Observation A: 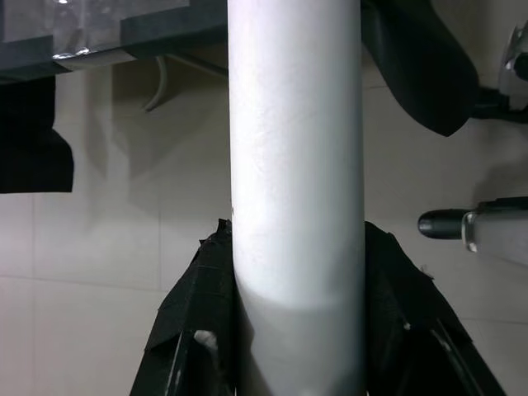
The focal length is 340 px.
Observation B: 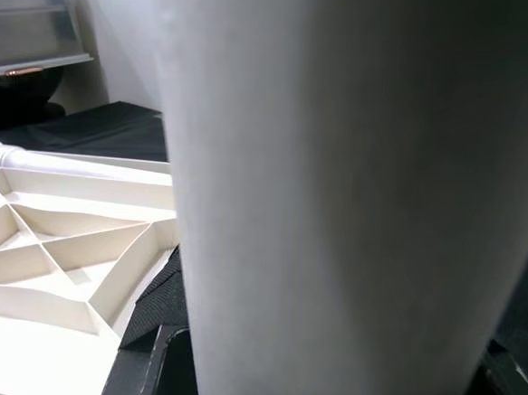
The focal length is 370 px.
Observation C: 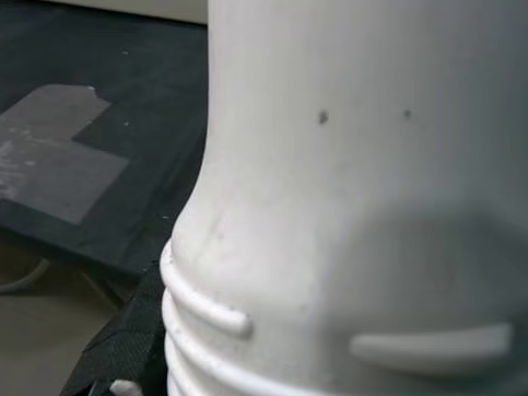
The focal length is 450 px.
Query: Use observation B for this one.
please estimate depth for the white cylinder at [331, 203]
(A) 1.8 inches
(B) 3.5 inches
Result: A
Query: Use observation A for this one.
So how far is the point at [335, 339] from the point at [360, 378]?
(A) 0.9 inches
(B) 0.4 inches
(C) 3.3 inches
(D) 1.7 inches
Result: B
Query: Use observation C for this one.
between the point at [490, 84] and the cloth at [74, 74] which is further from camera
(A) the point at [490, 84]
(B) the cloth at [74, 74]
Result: B
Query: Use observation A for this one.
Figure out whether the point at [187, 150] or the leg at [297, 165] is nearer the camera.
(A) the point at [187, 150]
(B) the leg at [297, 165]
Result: B
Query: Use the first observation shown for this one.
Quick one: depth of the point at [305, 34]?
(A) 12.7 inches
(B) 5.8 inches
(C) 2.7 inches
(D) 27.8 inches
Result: C
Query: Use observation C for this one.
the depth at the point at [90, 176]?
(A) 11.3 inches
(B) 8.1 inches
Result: A
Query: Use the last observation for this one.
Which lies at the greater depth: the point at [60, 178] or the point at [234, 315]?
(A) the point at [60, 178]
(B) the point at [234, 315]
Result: A
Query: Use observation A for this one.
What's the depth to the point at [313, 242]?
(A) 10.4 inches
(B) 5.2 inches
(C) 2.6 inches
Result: C
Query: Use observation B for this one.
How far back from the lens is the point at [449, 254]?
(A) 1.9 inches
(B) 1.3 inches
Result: A
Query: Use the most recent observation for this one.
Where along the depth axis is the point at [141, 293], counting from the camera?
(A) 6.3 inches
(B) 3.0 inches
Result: B
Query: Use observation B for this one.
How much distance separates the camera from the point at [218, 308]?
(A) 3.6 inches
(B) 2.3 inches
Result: B
